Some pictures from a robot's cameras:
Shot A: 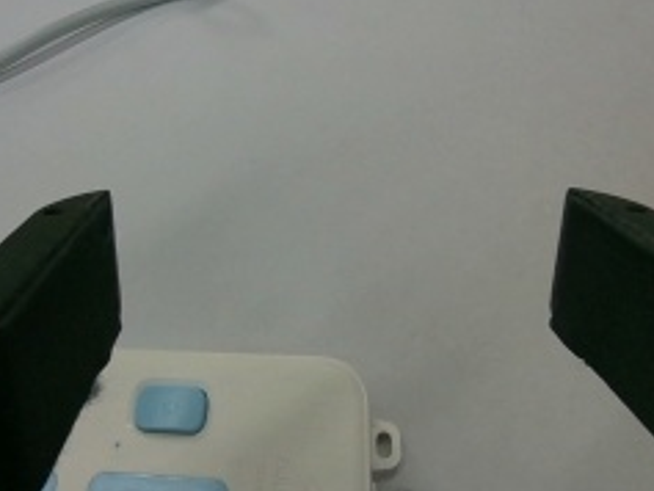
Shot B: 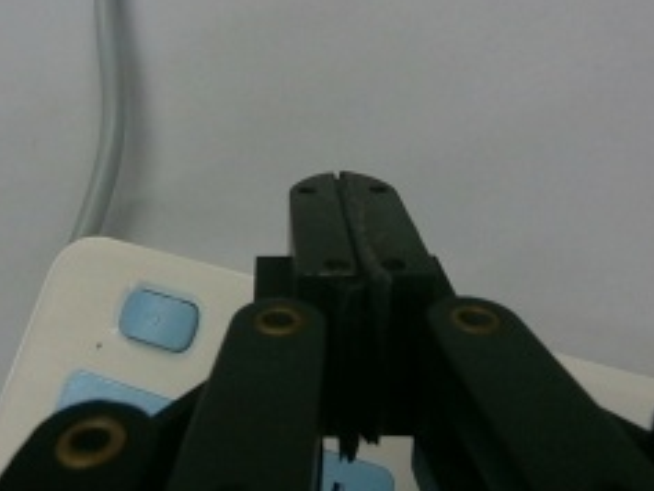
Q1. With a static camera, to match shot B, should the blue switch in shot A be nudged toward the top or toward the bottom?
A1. toward the top

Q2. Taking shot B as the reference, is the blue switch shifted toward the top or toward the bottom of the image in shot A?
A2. toward the bottom

